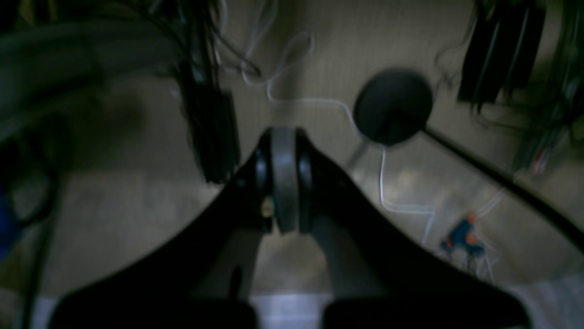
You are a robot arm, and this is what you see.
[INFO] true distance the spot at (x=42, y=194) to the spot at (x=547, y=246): 204.9 centimetres
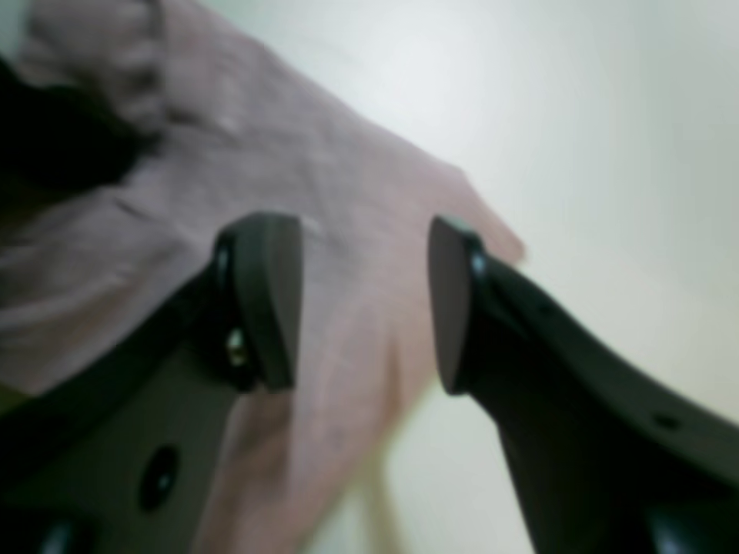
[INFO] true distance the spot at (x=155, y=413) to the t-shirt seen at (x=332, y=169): 15.3 centimetres
